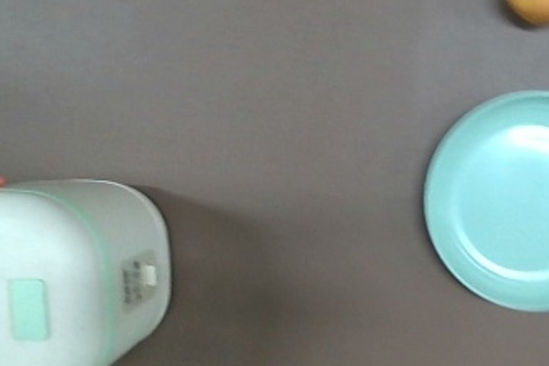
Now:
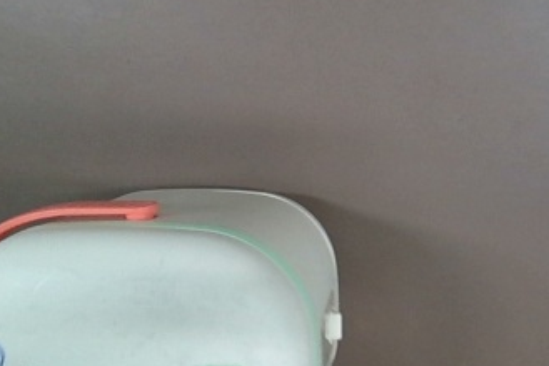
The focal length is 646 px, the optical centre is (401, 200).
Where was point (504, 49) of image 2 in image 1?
[288, 72]
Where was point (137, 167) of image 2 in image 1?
[23, 168]
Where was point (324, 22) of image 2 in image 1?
[156, 56]
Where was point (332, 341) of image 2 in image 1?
[149, 287]
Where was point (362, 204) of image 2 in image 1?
[190, 191]
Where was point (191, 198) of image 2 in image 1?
[49, 183]
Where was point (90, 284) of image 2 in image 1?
out of view
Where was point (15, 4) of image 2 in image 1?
out of view
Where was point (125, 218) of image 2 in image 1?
out of view
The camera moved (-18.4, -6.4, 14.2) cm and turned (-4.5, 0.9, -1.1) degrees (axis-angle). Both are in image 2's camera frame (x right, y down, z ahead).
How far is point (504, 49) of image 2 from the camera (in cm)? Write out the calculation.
In image 1: (288, 72)
Lens distortion: small
With the camera's turn undone = (288, 72) rotated by (4.5, -0.9, 1.1) degrees = (278, 16)
Parallax in x = 278 - 504 = -226 px
Pixels from centre = 278 - 401 = -123 px
Depth = (focal length * move right - pixels from centre * move ahead) / parallax = (646 * (-18.4) - (-123) * 14.2) / (-226) = (-11886.4 - (-1746.6)) / (-226) = -10139.8 / (-226) = 44.9 cm
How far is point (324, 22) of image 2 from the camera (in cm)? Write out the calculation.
In image 1: (156, 56)
Lens distortion: small
With the camera's turn undone = (156, 56) rotated by (4.5, -0.9, 1.1) degrees = (142, -4)
Parallax in x = 142 - 324 = -182 px
Pixels from centre = 142 - 401 = -259 px
Depth = (focal length * move right - pixels from centre * move ahead) / parallax = (646 * (-18.4) - (-259) * 14.2) / (-182) = (-11886.4 - (-3677.8)) / (-182) = -8208.6 / (-182) = 45.1 cm
